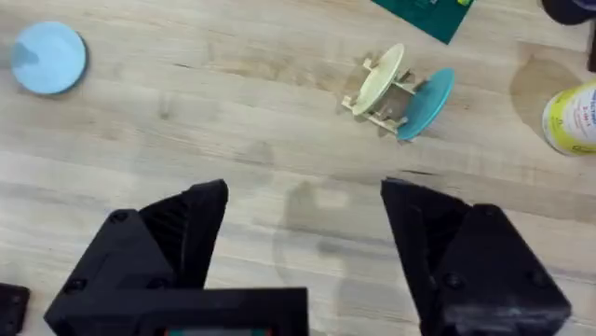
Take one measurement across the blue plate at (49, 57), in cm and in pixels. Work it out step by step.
Physical size ~ 11.8 cm
Edge pixels: (49, 21), (49, 94)
Size in the image = 94 - 21 = 73 px
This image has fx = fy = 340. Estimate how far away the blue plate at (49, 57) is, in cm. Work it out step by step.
Distance from the camera = focal length * physical size / size in the image = 340 * 11.8 / 73 = 55.0 cm
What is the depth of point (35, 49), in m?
0.537
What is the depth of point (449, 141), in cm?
53.7
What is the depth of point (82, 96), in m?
0.536
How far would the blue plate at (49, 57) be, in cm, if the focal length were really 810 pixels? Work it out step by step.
Distance from the camera = focal length * physical size / size in the image = 810 * 11.8 / 73 = 130.9 cm
